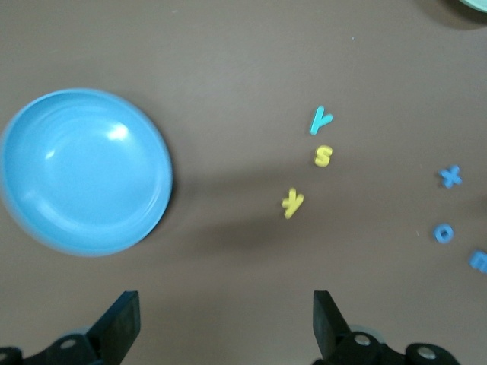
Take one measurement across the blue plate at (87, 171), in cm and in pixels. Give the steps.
Real span ≈ 20.2 cm
Opposite edges: (85, 89), (85, 255)
Span in the image = 255 − 89 = 166 px
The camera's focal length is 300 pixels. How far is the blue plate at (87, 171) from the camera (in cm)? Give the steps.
Distance = focal length × real span ÷ span in the image = 300 × 20.2 ÷ 166 = 36.5 cm
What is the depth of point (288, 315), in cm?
42.6
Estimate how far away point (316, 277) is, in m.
0.417
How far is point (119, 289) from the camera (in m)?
0.403
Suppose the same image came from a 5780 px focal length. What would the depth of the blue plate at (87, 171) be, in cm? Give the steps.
Distance = focal length × real span ÷ span in the image = 5780 × 20.2 ÷ 166 = 703.3 cm
